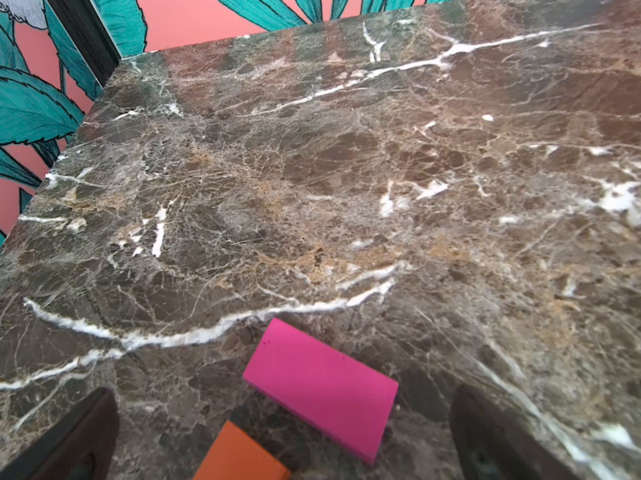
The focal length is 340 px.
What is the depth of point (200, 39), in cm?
41.9
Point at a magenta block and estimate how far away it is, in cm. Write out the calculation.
Location: (341, 395)
Edge pixels: (253, 354), (385, 424)
Size in the image = sqrt((385 - 253)^2 + (424 - 354)^2) = 149 px
True size: about 5.9 cm
Depth = focal length * true size / size in the image = 340 * 5.9 / 149 = 13.5 cm
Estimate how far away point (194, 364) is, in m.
0.172
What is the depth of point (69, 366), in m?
0.186
